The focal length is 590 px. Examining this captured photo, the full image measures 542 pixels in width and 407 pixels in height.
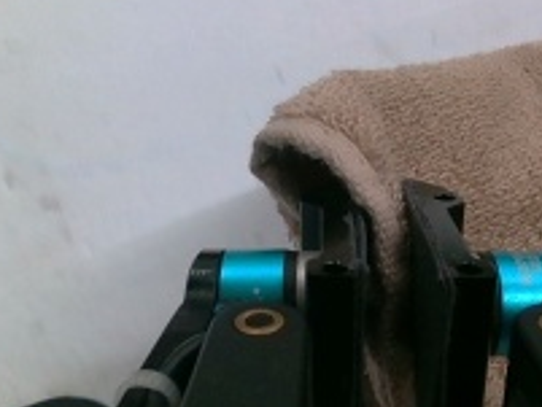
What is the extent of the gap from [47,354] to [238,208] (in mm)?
60

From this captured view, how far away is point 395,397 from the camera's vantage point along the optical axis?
0.307ft

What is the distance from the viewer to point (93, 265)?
15.2cm

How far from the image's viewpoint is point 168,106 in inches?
7.34

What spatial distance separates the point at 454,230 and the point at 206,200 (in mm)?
92

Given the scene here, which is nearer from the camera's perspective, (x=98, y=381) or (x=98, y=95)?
(x=98, y=381)

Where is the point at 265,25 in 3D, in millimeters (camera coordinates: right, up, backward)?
(-1, 65, -214)

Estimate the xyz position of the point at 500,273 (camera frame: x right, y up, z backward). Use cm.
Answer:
(3.2, -1.0, -7.9)

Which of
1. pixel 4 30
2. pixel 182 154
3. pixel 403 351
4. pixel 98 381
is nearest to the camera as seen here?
pixel 403 351

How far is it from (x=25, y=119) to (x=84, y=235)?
0.046m

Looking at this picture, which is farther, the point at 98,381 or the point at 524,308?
the point at 98,381

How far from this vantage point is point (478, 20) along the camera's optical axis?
228 mm

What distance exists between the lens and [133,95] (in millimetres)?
188

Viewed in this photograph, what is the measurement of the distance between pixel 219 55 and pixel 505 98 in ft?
0.313

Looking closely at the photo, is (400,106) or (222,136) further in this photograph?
(222,136)

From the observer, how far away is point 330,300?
79mm

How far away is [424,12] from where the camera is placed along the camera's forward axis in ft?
0.747

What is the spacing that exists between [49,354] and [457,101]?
4.82 inches

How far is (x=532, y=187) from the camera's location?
155 millimetres

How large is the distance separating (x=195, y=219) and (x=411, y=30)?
0.117 m

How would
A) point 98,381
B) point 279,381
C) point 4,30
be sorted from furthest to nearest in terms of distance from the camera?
point 4,30, point 98,381, point 279,381

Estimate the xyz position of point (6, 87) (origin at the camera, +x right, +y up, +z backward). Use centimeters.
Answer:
(-8.0, 3.5, -18.6)

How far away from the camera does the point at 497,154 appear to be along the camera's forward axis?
6.19 inches
